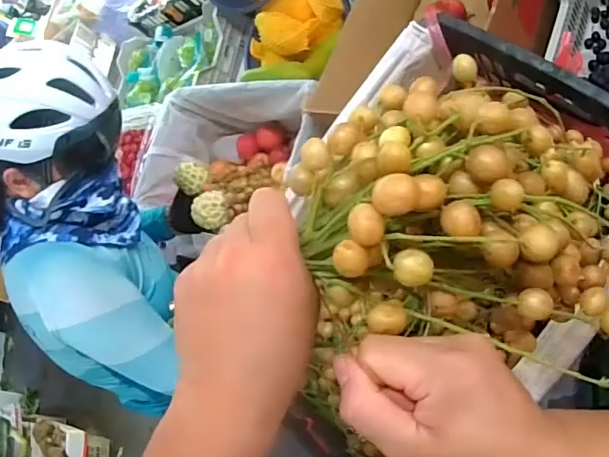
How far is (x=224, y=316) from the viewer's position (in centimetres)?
27.8

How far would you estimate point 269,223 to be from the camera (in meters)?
0.286

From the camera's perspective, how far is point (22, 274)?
25.92 inches

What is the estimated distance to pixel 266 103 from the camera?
115.0 cm

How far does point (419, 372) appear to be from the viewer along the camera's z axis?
24.4 cm

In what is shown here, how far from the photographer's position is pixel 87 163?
2.299 feet

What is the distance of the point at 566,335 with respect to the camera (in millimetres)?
410

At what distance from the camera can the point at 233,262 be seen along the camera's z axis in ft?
0.898

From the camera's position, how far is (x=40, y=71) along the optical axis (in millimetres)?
600
